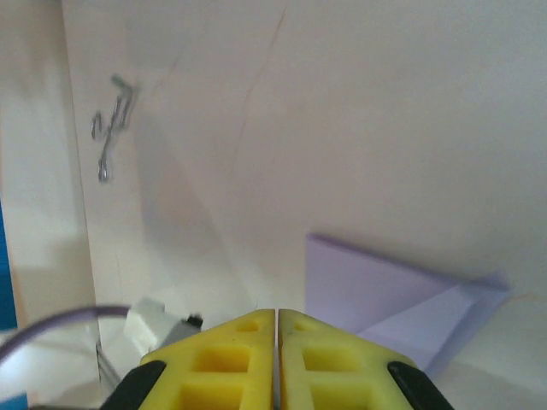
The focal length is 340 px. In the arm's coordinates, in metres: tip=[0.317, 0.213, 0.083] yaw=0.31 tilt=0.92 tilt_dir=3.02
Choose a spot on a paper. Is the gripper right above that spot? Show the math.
Paper: at (422, 313)
Where the gripper would land: (408, 272)
Error right in the picture ~ 0.007 m
Error up in the picture ~ -0.016 m
Picture right, in the arm's axes = (cos(yaw), sin(yaw)) = (cos(0.31), sin(0.31)) = (0.952, 0.305)
Picture up, in the arm's axes = (-sin(yaw), cos(yaw)) = (-0.305, 0.952)
Move = error right * picture right + error up * picture up = 0.007 * (0.952, 0.305) + (-0.016) * (-0.305, 0.952) = (0.012, -0.013) m
Target = tip + move = (0.317, 0.213) + (0.012, -0.013) = (0.329, 0.200) m
Length of the move = sqrt(0.012**2 + (-0.013)**2) = 0.018 m
Lined up (within 0.02 m)? 0.018 < 0.02, so yes
